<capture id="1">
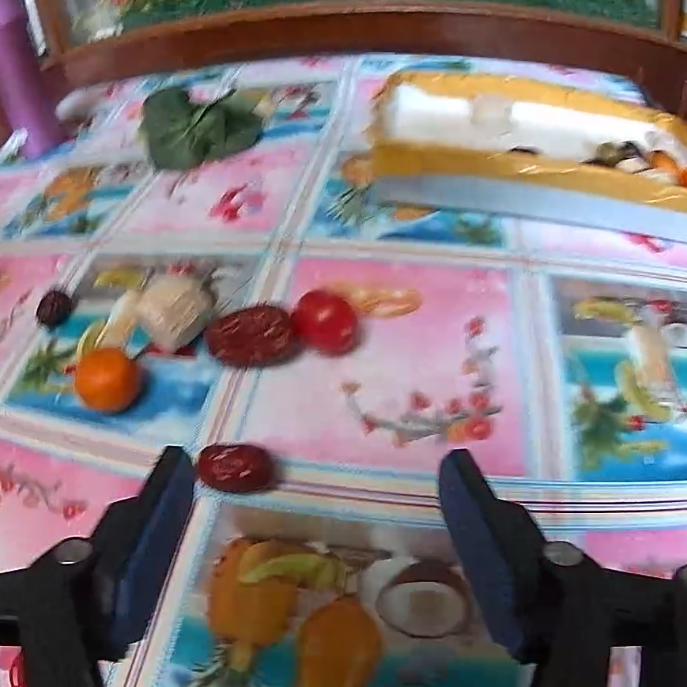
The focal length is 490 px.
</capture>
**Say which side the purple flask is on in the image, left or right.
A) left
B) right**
A

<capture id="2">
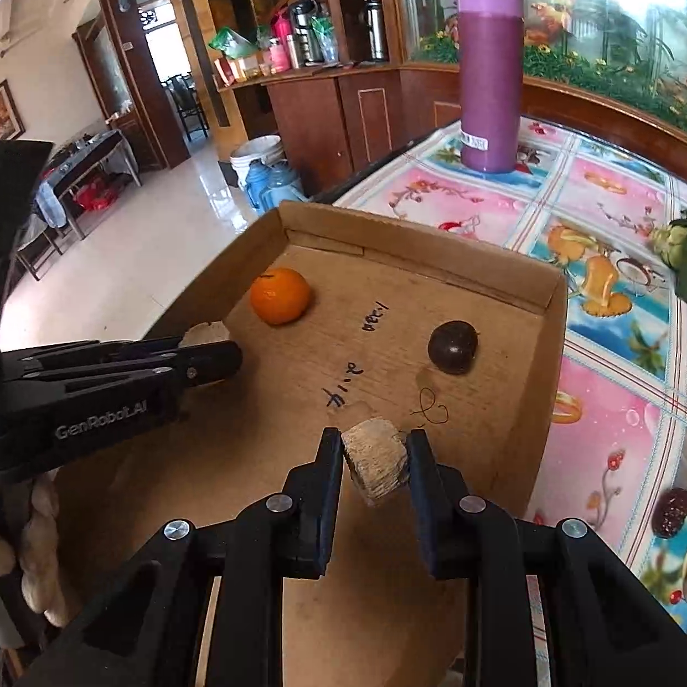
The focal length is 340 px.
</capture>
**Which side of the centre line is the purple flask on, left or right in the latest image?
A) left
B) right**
B

